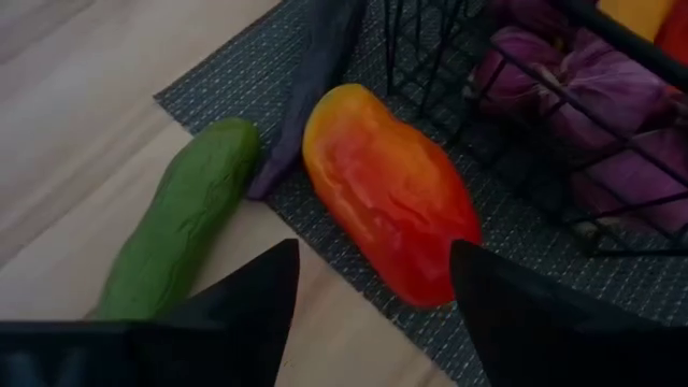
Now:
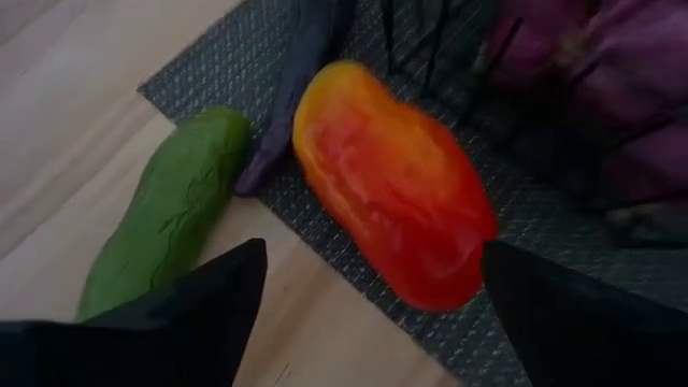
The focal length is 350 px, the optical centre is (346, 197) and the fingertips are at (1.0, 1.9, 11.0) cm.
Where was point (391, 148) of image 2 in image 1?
[393, 162]
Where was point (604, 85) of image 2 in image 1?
[575, 115]
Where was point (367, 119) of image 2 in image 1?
[371, 136]
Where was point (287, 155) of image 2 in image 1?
[296, 164]
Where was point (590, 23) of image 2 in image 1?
[564, 62]
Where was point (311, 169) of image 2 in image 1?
[319, 178]
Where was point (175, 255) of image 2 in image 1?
[194, 252]
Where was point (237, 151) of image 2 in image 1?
[250, 159]
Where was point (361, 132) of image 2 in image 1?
[366, 147]
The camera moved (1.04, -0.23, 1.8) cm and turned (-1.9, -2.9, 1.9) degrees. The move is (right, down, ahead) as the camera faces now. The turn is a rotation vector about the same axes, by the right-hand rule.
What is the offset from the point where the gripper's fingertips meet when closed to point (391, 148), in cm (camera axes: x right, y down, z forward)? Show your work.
In image 1: (393, 162)
Lens distortion: small
Without the rotation = (393, 162) rotated by (1.9, 2.9, -1.9) degrees = (410, 148)
Parallax in x = 410 - 391 = 19 px
Pixels from centre = 410 - 346 = 64 px
Depth = (focal length * move right - pixels from centre * move ahead) / parallax = (350 * 1.04 - 64 * 1.8) / 19 = (364 - 115.2) / 19 = 248.8 / 19 = 13.1 cm
Right of the camera = (x - centre x) * depth / focal length = (391 - 346) * 13.1 / 350 = 1.7 cm
Down from the camera = (y - centre y) * depth / focal length = (148 - 197) * 13.1 / 350 = -1.8 cm
Offset = (right, down, depth) - fingertips = (1.7, -1.8, 13.1) - (1.0, 1.9, 11.0) = (0.7, -3.7, 2.1) cm
If I closed now, would that point be between the fingertips? no
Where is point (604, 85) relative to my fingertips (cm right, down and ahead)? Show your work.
In image 1: (575, 115)
Lens distortion: small
Without the rotation = (575, 115) rotated by (1.9, 2.9, -1.9) degrees = (600, 91)
Parallax in y = 91 - 85 = 6 px, too small to triangulate
Depth: about 13.5 cm
Right of the camera: about 10.1 cm
Down from the camera: about -4.4 cm
Offset = (right, down, depth) - fingertips = (10.1, -4.4, 13.5) - (1.0, 1.9, 11.0) = (9.1, -6.3, 2.5) cm
If I closed now, would that point be between the fingertips? no
